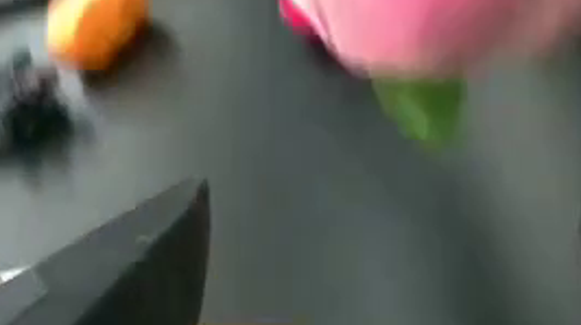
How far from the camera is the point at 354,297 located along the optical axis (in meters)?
0.368

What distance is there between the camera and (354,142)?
42.9cm

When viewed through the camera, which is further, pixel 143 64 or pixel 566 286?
pixel 143 64

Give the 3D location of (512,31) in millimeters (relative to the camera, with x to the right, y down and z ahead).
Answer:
(42, -25, 129)

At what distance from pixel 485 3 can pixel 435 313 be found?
25.0cm

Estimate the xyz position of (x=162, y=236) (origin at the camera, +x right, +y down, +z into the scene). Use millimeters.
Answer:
(-15, 9, 86)

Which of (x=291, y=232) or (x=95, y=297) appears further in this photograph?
(x=291, y=232)

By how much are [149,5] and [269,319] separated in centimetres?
32.3

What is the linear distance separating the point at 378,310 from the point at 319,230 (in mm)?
61

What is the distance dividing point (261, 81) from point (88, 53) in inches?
5.87

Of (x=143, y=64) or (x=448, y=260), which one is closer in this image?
(x=448, y=260)

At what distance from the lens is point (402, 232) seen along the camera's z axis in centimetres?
38.1

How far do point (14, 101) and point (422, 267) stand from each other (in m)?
0.320

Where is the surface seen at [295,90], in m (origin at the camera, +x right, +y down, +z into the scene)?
(0.004, -0.049, 0.472)

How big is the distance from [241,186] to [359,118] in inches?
3.28

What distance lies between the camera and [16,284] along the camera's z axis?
0.073 meters

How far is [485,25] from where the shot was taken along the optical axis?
126 millimetres

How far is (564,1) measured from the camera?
0.127 m

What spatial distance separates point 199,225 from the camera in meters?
0.102

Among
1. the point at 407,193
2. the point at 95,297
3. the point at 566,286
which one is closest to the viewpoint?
the point at 95,297

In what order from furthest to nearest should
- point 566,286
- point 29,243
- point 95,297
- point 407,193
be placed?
1. point 29,243
2. point 407,193
3. point 566,286
4. point 95,297

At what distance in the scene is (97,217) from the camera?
0.465m

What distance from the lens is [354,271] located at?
1.236 ft
